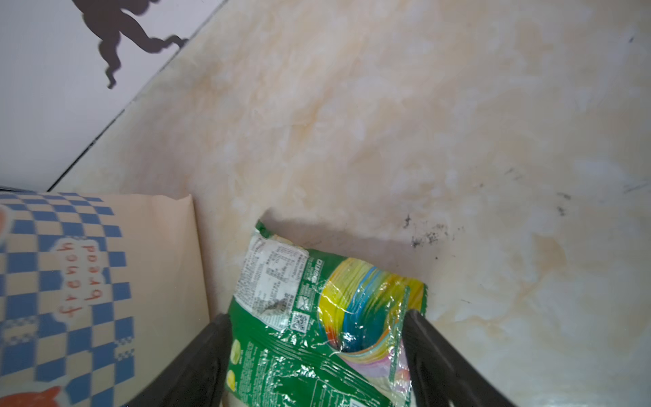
* **left or right from the jaws to the bag at <105, 304>:** left
* **the bag at <105, 304> distance along gripper axis (metres):** 0.045
* **approach-axis distance from fingertips to the green packet at <317, 310> (metres):** 0.043
